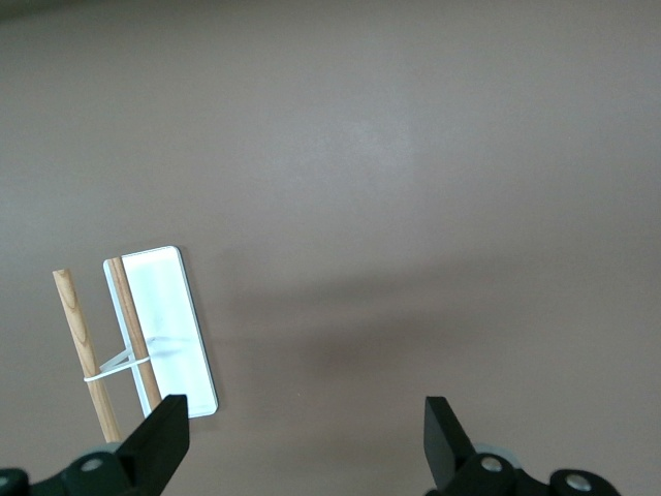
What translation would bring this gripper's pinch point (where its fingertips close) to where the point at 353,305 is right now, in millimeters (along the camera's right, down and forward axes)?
(36, 6, 357)

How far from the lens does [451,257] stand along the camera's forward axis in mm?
505

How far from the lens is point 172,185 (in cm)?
51.4

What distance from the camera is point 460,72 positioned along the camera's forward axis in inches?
18.67

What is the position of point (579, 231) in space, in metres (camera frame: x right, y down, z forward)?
(0.304, -0.025, 0.490)

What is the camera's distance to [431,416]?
138 millimetres

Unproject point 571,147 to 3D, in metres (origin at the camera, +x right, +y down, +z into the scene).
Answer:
(0.286, -0.127, 0.478)

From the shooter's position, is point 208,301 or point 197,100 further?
point 208,301

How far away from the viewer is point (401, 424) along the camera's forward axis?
0.539 m

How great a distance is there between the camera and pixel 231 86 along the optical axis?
0.493 metres

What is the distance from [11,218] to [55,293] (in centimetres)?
11.5

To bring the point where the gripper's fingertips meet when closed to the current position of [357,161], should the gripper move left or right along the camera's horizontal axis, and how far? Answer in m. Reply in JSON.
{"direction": "right", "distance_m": 0.040}

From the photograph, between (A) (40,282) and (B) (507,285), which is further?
(A) (40,282)

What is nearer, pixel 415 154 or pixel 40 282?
pixel 415 154

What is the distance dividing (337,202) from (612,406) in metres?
0.447

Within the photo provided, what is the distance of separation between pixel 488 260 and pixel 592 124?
201 mm

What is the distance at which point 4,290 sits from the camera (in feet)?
1.801

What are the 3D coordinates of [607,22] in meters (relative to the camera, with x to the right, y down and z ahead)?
(0.315, -0.264, 0.457)

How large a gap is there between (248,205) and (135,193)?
15.0cm

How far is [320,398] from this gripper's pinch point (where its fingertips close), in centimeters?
40.1

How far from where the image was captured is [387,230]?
1.658 ft

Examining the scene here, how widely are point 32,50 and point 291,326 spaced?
0.480 meters

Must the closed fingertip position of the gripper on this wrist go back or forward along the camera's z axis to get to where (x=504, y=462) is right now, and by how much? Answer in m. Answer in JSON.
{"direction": "back", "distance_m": 0.060}

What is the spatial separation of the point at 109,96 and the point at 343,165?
31.0 cm

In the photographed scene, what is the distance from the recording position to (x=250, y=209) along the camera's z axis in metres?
0.512
